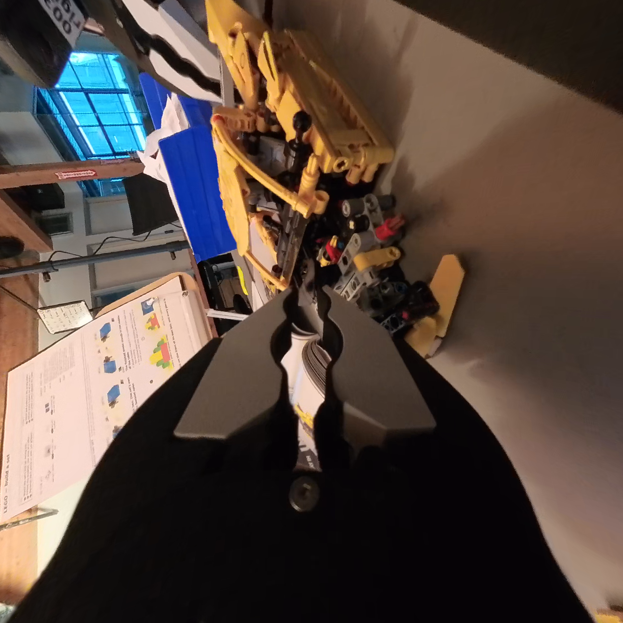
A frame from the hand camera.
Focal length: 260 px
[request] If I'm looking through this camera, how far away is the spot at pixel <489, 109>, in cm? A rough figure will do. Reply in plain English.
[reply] In camera coordinates, the spot at pixel <489, 109> has a depth of 8 centimeters.
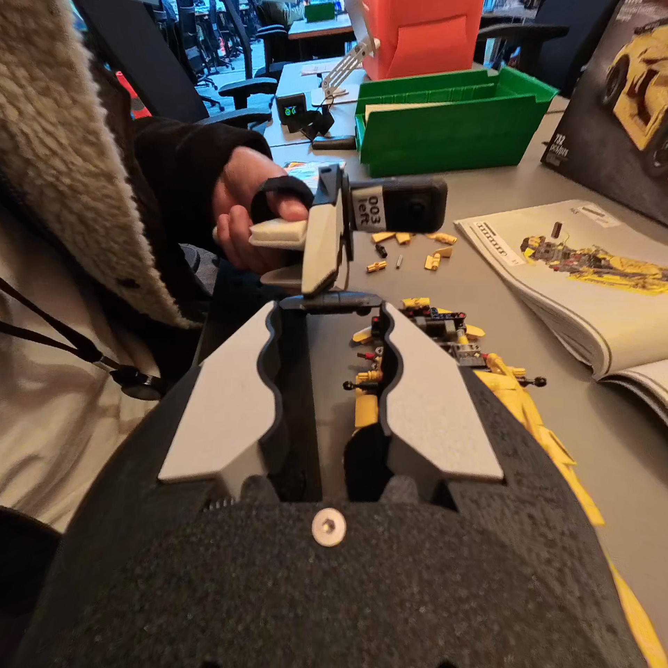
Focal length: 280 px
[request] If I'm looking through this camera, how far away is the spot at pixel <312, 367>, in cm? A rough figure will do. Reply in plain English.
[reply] In camera coordinates, the spot at pixel <312, 367> has a depth of 27 centimeters.
